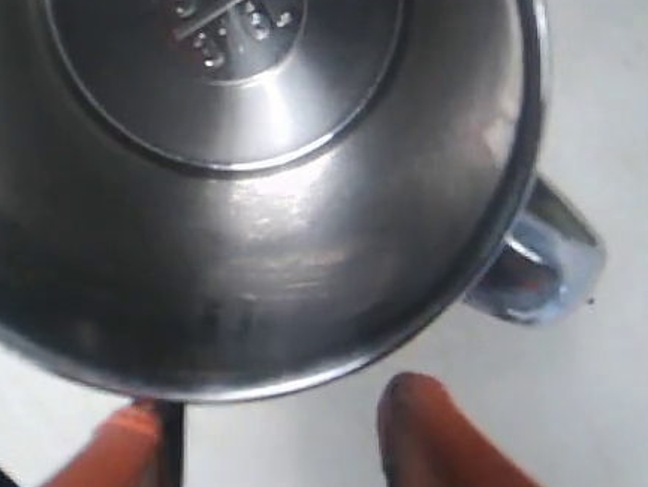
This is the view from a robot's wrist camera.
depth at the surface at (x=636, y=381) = 21.1cm
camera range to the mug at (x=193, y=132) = 16.3cm
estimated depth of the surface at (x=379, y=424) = 21.2cm
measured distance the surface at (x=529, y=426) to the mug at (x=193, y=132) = 12.9cm
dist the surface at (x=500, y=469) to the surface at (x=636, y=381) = 13.8cm
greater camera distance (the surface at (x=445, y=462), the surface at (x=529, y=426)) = the surface at (x=529, y=426)
